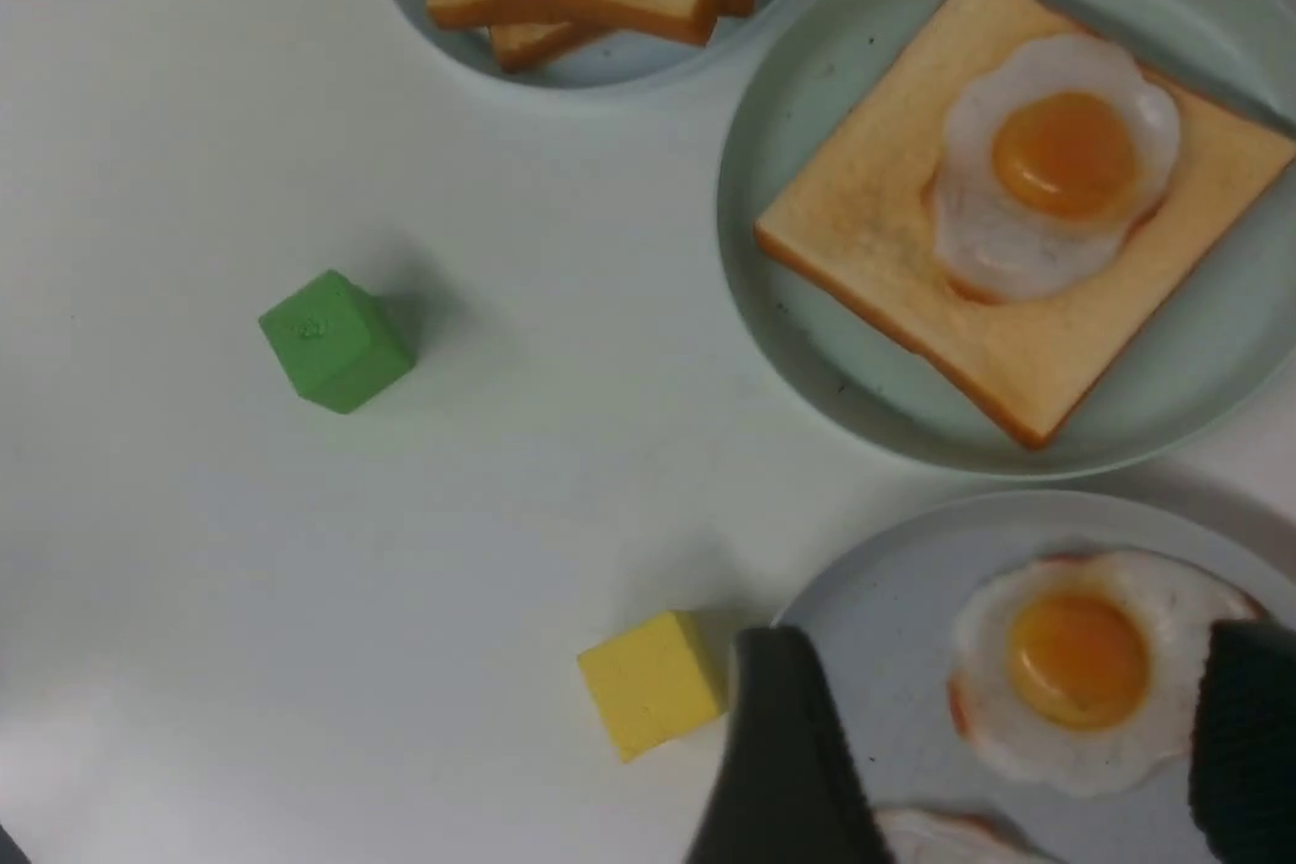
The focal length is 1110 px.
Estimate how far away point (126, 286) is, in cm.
46.0
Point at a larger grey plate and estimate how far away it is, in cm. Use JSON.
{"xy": [884, 621], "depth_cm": 35.2}
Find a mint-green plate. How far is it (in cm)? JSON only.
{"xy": [774, 289], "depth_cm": 38.2}
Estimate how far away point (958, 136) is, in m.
0.350
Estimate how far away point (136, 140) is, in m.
0.473
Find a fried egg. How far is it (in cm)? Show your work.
Location: (1062, 154)
Endpoints: (952, 280), (1132, 58)
Apparent size = sqrt((1132 - 952)**2 + (280 - 58)**2) = 286 px
Real size ~ 8.6 cm
Depth = focal length * real size / apparent size = 1110 * 8.6 / 286 = 33.4 cm
